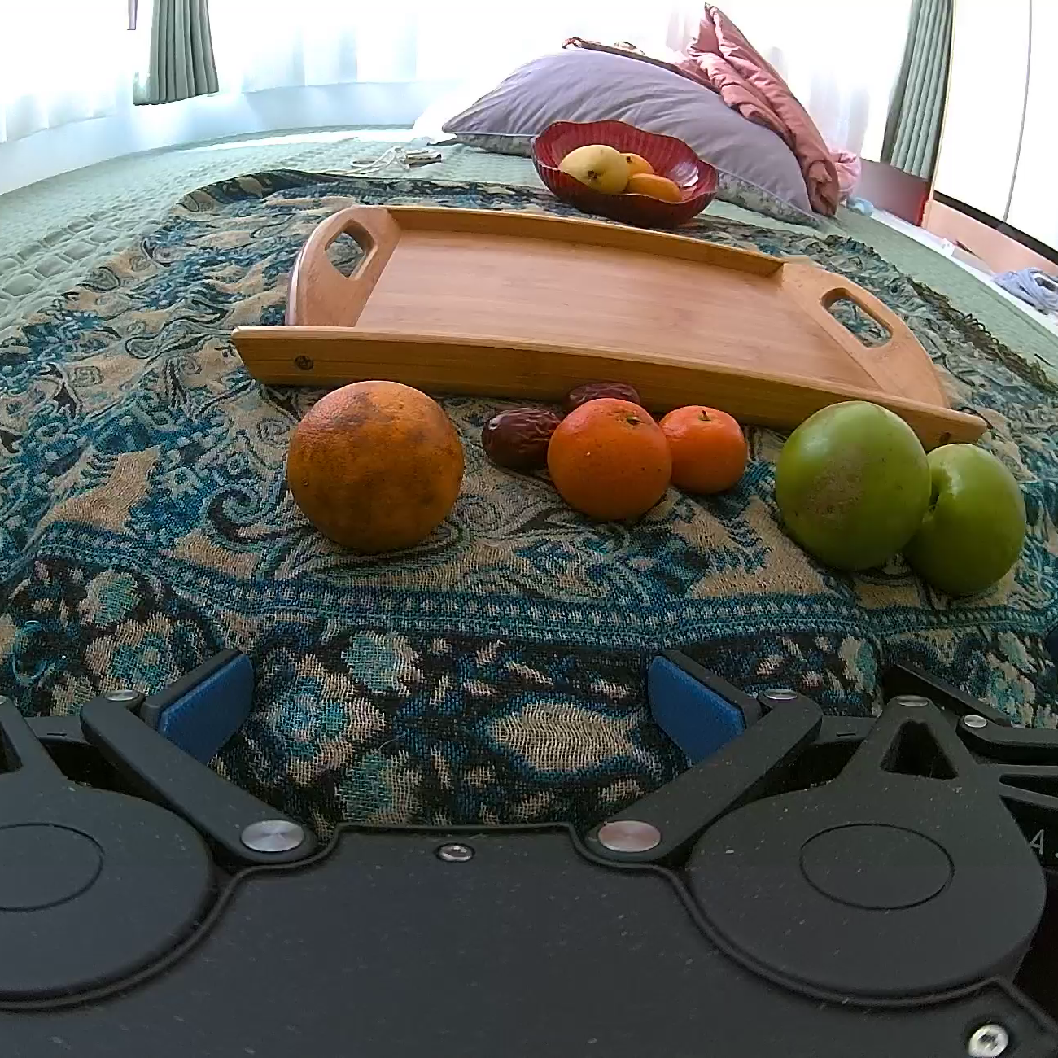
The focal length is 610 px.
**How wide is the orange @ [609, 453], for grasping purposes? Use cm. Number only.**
4

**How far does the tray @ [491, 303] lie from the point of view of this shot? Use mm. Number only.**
317

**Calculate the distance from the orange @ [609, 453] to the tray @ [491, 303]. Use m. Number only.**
0.17

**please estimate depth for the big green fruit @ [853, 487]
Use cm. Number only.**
16

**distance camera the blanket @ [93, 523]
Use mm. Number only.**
169

